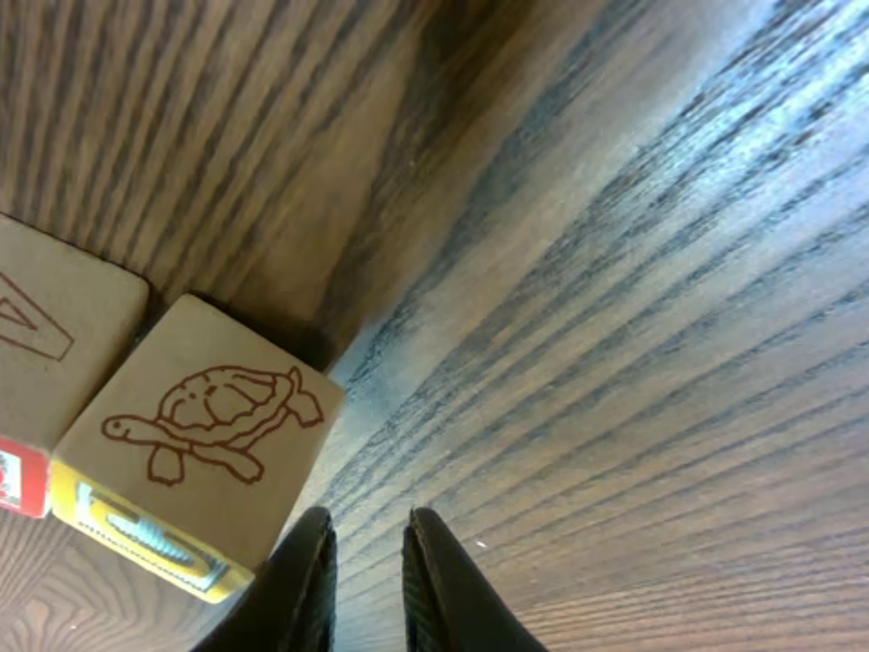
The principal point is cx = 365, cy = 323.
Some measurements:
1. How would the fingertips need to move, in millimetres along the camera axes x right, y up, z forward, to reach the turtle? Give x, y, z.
(-19, 24, -14)
